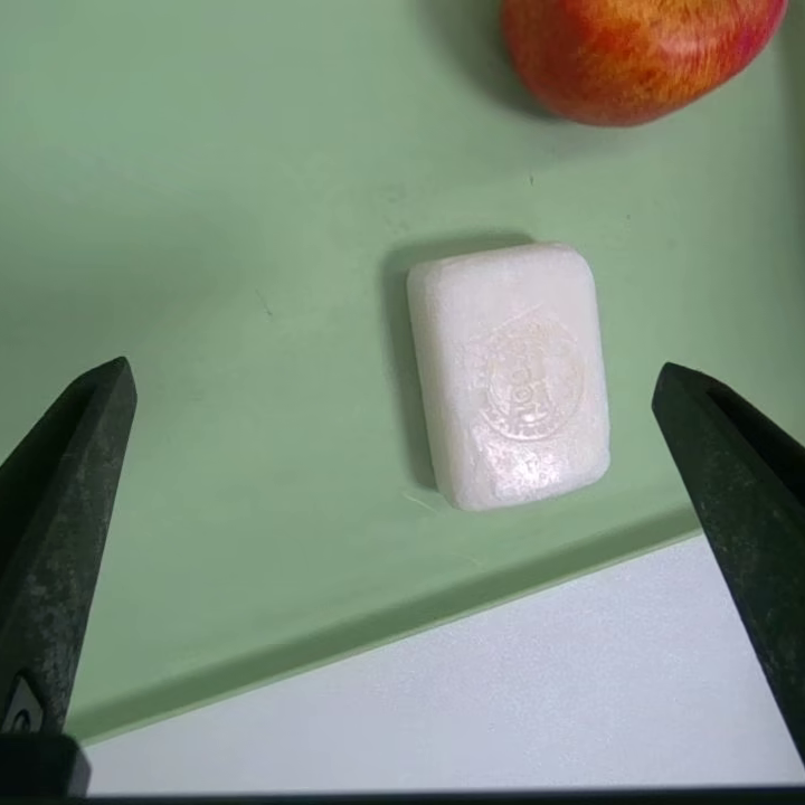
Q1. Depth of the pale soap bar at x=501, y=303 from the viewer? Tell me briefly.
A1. The depth of the pale soap bar at x=501, y=303 is 235mm.

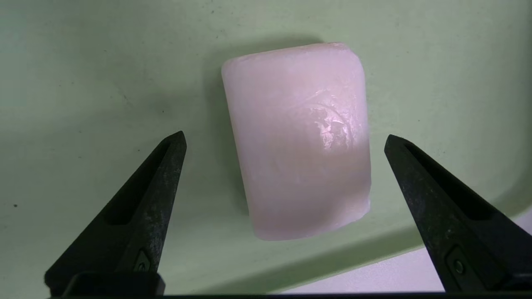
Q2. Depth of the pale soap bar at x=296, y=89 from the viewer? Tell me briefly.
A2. The depth of the pale soap bar at x=296, y=89 is 111mm.

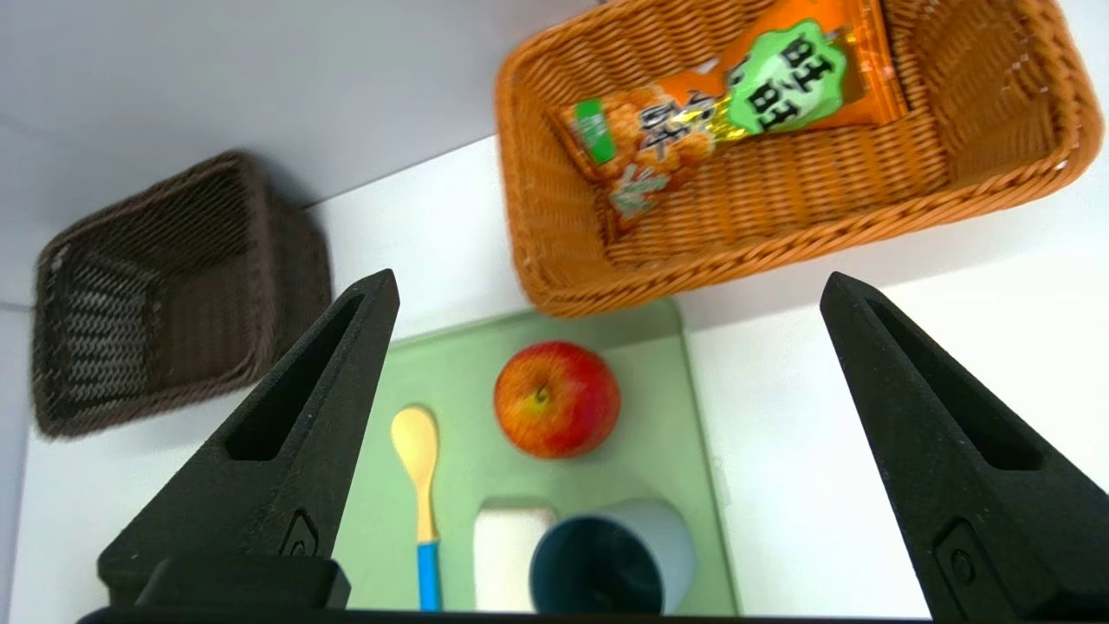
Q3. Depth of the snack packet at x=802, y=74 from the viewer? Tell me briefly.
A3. The depth of the snack packet at x=802, y=74 is 317mm.

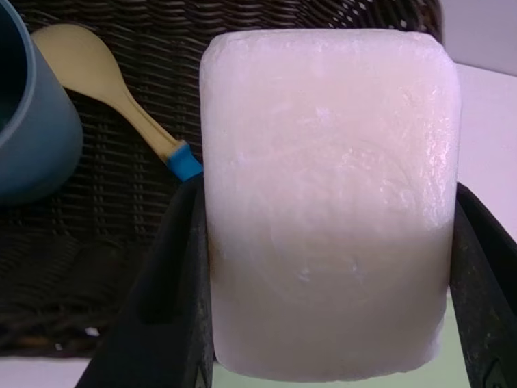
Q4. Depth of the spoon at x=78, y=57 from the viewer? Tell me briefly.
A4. The depth of the spoon at x=78, y=57 is 242mm.

